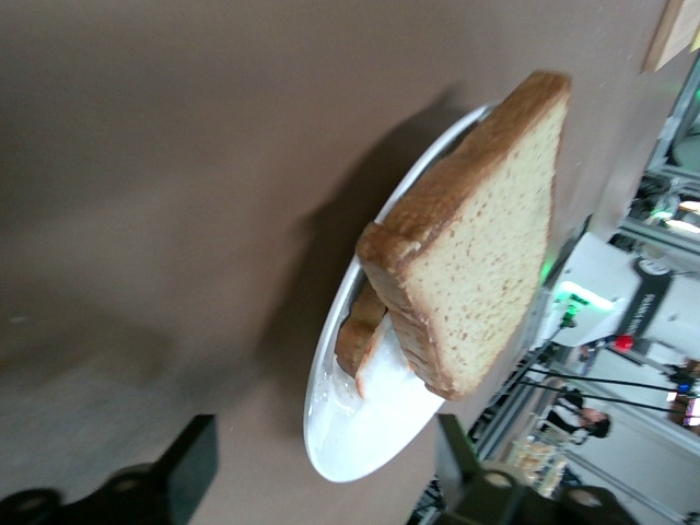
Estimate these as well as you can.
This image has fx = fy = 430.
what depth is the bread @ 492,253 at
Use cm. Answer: The bread @ 492,253 sits about 18.4 cm away.
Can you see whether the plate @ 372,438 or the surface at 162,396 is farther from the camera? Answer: The plate @ 372,438, by depth.
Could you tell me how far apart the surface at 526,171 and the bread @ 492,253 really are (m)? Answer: Approximately 0.036 m.
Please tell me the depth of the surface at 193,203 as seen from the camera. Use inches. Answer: Approximately 4.9 in.
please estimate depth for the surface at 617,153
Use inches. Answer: It's roughly 27.0 in from the lens.
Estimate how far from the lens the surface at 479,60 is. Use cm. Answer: It's 21.9 cm away.
